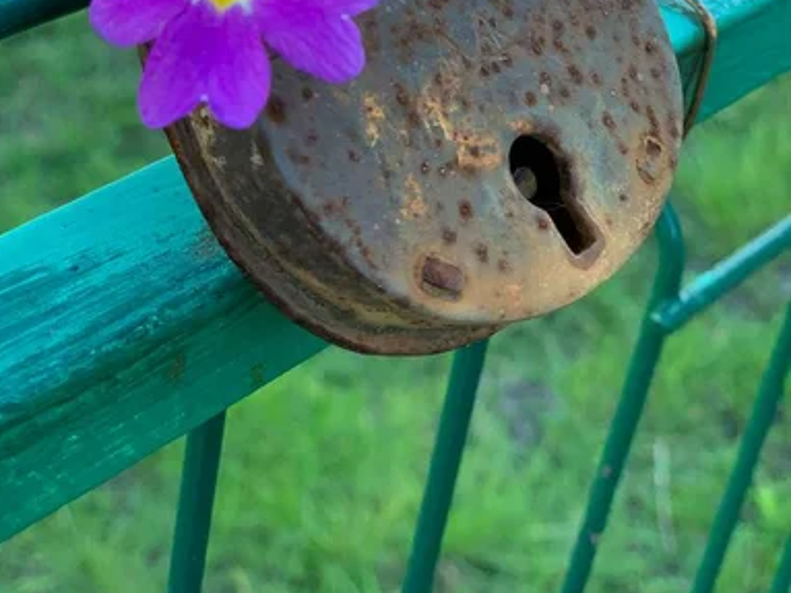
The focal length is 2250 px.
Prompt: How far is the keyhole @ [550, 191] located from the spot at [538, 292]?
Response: 2.2 cm.

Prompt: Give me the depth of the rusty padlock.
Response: 33.6 cm.

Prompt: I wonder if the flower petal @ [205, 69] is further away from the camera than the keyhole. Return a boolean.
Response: False

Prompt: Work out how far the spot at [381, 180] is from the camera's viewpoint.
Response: 32.4 cm.

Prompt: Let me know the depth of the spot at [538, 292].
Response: 33.5 cm.

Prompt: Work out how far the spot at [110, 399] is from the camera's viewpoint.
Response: 35.7 cm.

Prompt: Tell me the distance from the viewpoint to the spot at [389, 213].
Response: 32.3 cm.

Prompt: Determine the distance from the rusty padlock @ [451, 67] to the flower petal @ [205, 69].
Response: 5.3 cm.

